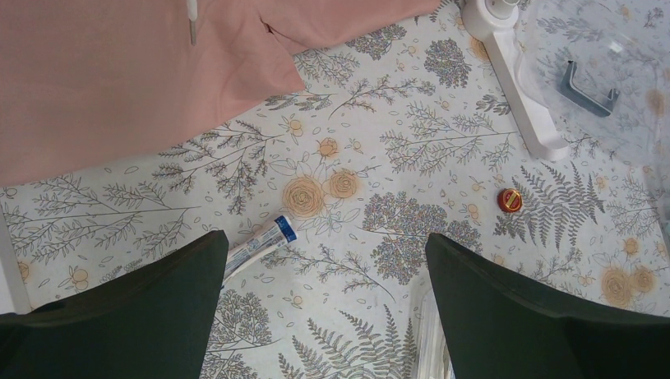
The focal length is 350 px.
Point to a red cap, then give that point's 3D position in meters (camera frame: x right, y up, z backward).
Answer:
(510,200), at (0.187, -0.012, -0.376)

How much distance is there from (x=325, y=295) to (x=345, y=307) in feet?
0.069

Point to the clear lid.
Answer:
(632,43)

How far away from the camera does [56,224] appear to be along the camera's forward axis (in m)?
0.279

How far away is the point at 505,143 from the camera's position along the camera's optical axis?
40.0 centimetres

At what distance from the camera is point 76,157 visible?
0.218m

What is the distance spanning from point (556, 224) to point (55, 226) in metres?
0.486

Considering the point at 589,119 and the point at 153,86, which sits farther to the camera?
the point at 589,119

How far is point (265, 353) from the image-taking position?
0.294 meters

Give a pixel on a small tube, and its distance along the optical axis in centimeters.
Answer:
(262, 241), 30.5 centimeters

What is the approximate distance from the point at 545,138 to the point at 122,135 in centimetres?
40.4

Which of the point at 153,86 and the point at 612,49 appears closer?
the point at 153,86

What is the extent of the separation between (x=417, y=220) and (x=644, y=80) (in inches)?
15.78

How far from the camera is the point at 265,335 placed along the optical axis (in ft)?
0.975

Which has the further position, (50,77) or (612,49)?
(612,49)

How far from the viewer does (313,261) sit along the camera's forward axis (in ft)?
1.051

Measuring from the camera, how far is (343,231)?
1.092 feet

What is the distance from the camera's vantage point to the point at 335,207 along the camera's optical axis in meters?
0.336

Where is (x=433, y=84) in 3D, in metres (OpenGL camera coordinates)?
(0.109, 0.116, -0.393)

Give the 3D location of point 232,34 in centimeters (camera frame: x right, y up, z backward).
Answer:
(-7.7, 11.6, -26.6)
